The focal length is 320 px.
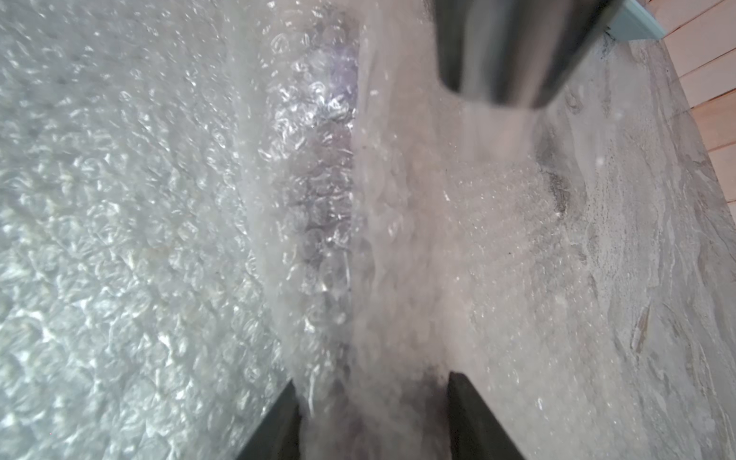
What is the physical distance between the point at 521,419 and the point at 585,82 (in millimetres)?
305

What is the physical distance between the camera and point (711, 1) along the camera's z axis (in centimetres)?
41.7

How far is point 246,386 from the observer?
0.425ft

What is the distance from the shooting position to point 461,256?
18.6 cm

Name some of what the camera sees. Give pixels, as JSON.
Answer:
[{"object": "purple bottle", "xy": [332, 140]}]

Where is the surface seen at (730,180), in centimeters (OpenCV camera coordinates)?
(49.0, -6.3, 40.8)

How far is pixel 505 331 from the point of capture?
188 mm

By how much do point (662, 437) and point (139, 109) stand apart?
36.8cm

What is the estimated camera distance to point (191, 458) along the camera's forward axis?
4.64 inches

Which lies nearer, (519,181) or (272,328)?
(272,328)

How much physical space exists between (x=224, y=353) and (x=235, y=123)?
0.095 meters

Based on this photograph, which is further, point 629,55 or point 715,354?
point 629,55

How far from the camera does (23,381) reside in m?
0.106

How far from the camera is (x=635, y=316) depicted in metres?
0.247

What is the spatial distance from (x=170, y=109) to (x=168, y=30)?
0.039 meters

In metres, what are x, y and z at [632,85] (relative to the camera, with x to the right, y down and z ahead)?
(0.314, -0.159, 0.356)

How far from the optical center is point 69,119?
12.5 cm

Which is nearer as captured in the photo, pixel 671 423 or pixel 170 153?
pixel 170 153
